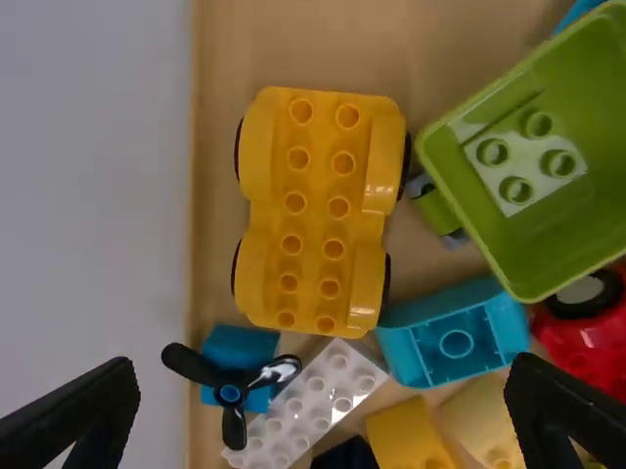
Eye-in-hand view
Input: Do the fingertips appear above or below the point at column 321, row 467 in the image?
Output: above
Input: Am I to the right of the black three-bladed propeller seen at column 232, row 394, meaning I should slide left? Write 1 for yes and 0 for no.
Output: 1
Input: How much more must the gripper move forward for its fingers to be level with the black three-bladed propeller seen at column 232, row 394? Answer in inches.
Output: 2.2
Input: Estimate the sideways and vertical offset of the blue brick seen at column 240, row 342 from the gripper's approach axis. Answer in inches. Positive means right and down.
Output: -1.5, +2.0
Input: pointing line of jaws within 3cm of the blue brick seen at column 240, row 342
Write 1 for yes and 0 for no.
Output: 0
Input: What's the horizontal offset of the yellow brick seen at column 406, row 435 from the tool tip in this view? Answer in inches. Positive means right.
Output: +1.6
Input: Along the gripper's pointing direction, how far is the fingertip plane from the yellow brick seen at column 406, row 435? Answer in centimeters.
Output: 5.2
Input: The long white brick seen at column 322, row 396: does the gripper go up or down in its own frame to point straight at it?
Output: down
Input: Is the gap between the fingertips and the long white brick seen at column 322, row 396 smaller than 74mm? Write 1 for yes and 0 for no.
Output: 0
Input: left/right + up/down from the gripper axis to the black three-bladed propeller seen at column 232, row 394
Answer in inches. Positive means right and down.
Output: -1.7, +2.8
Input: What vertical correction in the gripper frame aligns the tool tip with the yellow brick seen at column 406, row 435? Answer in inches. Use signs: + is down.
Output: +3.7
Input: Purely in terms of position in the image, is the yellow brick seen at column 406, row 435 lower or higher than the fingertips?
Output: lower
